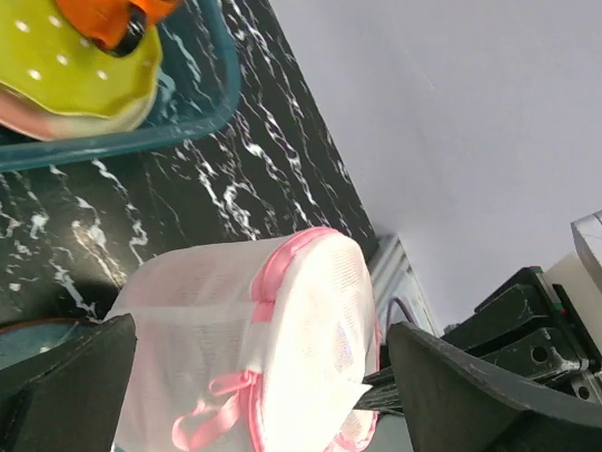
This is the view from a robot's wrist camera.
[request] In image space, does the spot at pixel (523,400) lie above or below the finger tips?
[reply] below
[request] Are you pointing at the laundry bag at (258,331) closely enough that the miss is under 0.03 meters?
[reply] nope
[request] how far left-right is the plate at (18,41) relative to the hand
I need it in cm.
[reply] 19.1 centimeters to the left
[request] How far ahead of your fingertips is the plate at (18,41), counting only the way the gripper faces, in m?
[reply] ~0.262 meters
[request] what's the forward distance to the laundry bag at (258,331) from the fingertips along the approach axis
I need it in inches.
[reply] ~1.1 inches
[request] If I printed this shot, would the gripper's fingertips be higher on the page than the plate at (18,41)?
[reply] nope
